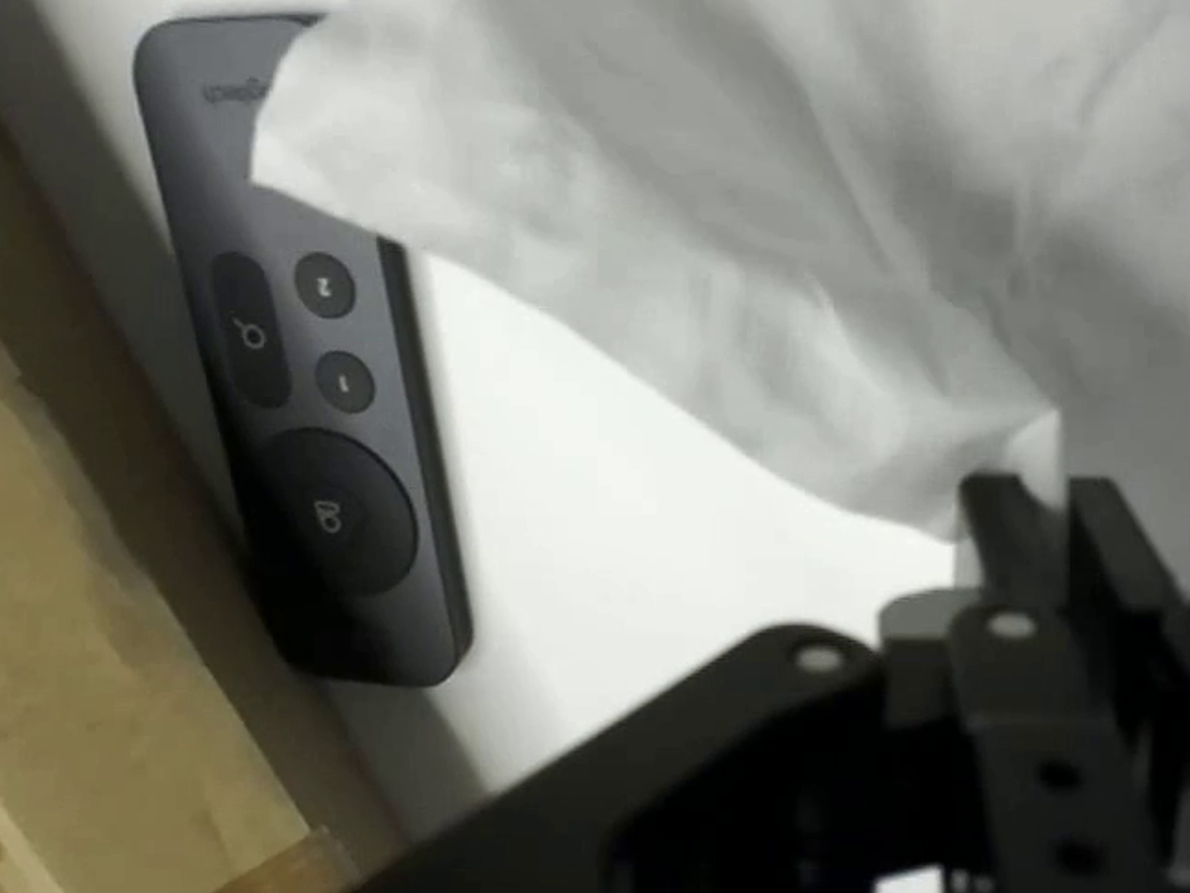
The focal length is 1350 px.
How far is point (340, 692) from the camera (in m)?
0.307
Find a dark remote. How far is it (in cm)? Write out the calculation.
Location: (307, 357)
Edges: (229, 15), (396, 683)
Span in the image = √((396 - 229)² + (683 - 15)²) = 689 px
Real span ≈ 13.9 cm
Depth = focal length · real span / span in the image = 1350 · 13.9 / 689 = 27.2 cm
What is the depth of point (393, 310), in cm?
25.7
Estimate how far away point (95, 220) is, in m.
0.275
